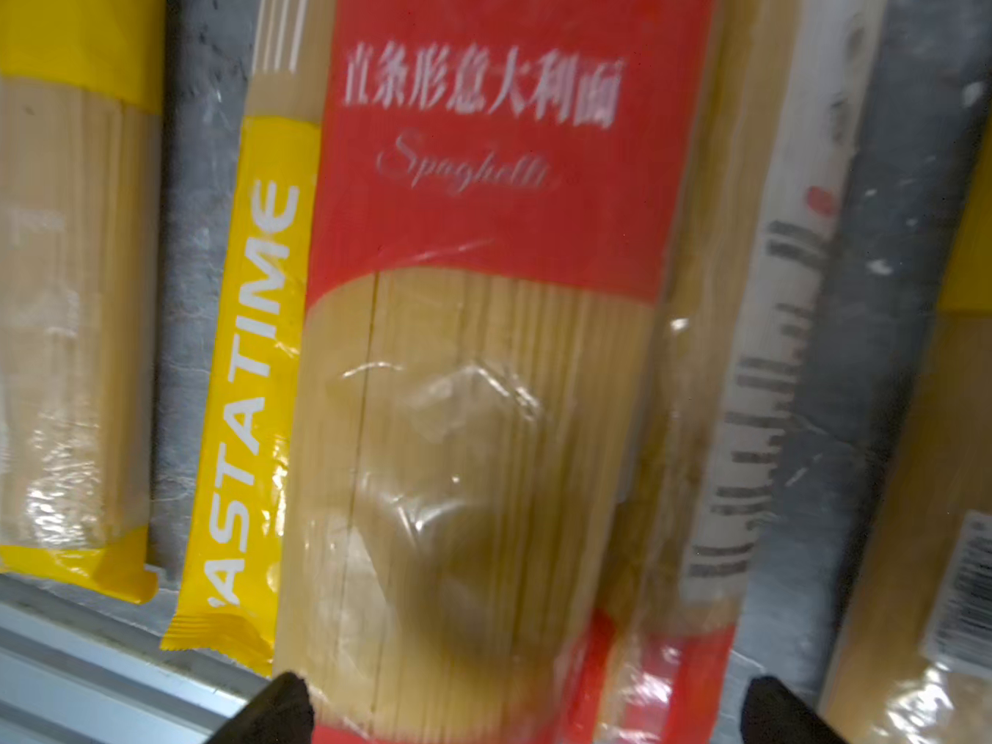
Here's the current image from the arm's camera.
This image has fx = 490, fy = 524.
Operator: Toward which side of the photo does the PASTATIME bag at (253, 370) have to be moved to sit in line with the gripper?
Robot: right
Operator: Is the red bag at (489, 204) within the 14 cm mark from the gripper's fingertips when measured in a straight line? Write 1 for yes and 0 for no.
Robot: 1
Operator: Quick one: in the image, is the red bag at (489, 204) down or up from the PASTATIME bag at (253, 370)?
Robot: up
